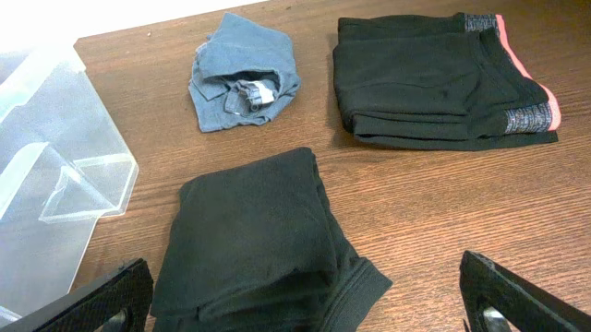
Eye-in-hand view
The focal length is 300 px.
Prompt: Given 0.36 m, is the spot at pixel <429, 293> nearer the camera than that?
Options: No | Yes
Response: Yes

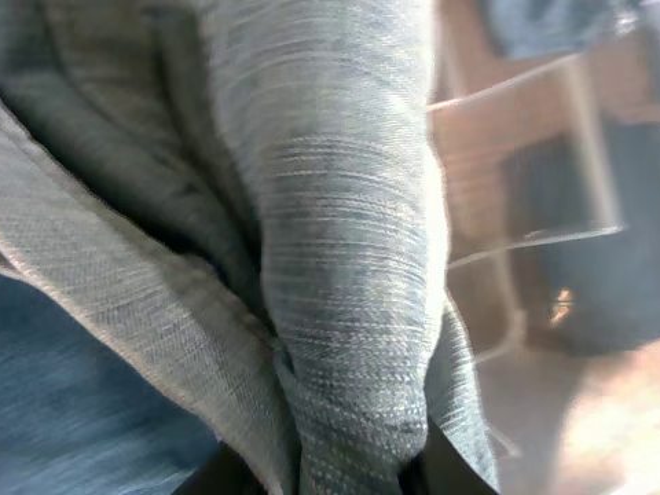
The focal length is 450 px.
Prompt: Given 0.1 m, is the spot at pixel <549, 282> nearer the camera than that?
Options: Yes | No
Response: No

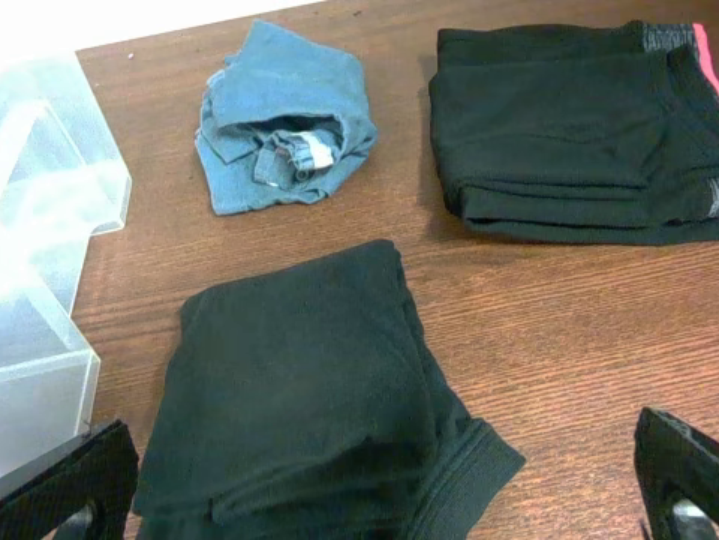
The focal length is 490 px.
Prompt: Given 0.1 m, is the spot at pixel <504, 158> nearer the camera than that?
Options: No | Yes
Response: No

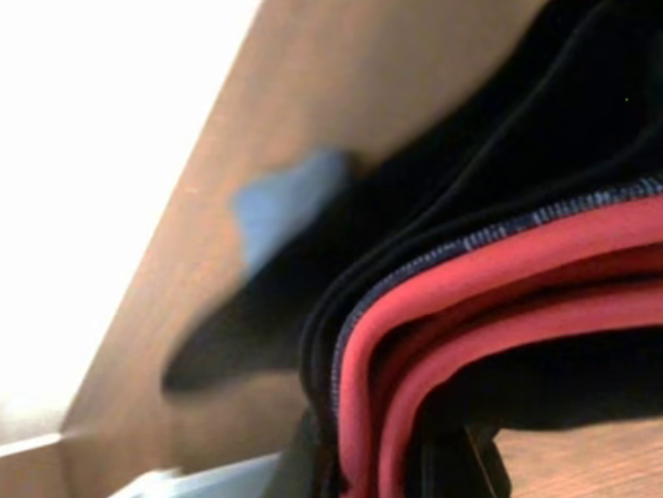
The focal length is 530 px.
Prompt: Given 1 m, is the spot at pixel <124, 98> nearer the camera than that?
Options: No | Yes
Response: Yes

